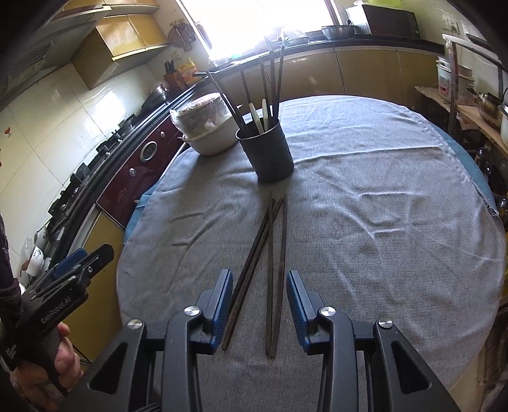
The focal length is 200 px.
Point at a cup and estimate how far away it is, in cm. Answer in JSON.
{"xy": [267, 151], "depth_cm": 30.2}
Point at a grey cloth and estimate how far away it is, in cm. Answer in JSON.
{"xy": [392, 230], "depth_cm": 21.4}
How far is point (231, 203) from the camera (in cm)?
36.5
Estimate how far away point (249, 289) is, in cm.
24.8
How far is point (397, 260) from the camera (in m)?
0.192
